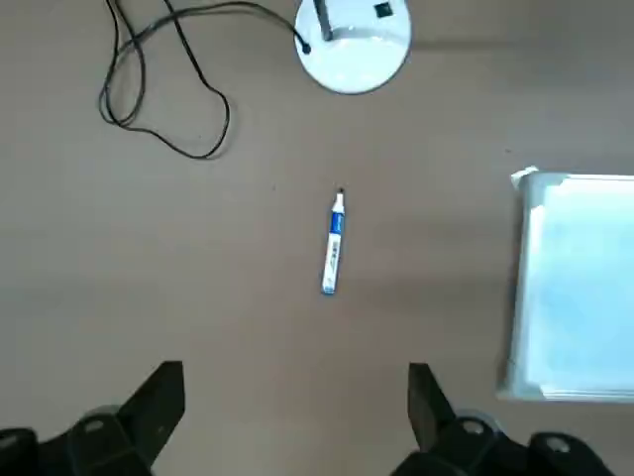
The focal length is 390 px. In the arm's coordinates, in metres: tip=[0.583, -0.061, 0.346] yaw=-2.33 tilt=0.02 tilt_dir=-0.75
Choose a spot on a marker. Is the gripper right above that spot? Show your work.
Marker: pixel (333, 250)
Where the gripper would land: (316, 254)
Gap right in the image ≈ 0.021 m
Gap up in the image ≈ 0.006 m
Image right, in the arm's axes = (cos(yaw), sin(yaw)) = (cos(-2.33), sin(-2.33)) = (-0.688, -0.725)
Image up, in the arm's axes = (-sin(yaw), cos(yaw)) = (0.725, -0.688)
Move = gap right × image right + gap up × image up = 0.021 × (-0.688, -0.725) + 0.006 × (0.725, -0.688) = (-0.010, -0.019) m
Goal = tip + move = (0.583, -0.061) + (-0.010, -0.019) = (0.573, -0.080) m
Length of the move = √((-0.010)² + (-0.019)²) = 0.021 m
Lined up (within 0.02 m)? 0.021 ≥ 0.02, so no
